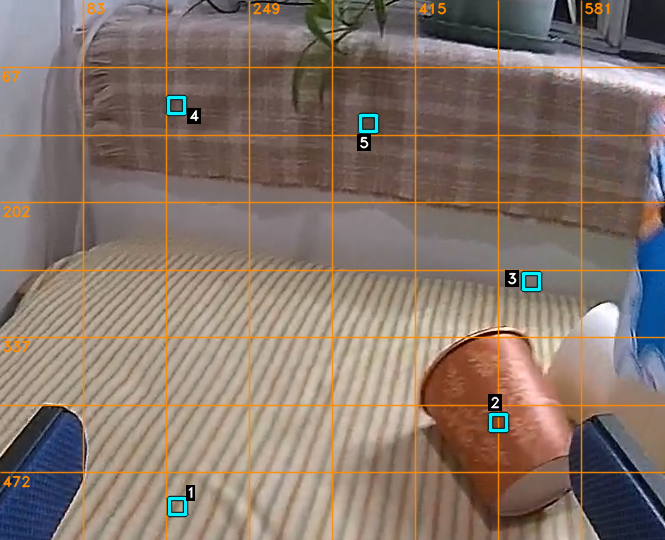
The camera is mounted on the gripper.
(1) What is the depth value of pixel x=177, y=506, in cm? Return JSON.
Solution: {"estimate_cm": 27.0}
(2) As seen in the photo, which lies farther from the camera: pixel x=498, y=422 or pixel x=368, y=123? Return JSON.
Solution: {"estimate": "pixel x=368, y=123"}
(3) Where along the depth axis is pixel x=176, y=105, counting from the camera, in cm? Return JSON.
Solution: {"estimate_cm": 48.4}
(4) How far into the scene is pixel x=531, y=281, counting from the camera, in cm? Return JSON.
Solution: {"estimate_cm": 50.9}
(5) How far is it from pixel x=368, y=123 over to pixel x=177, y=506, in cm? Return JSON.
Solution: {"estimate_cm": 32.7}
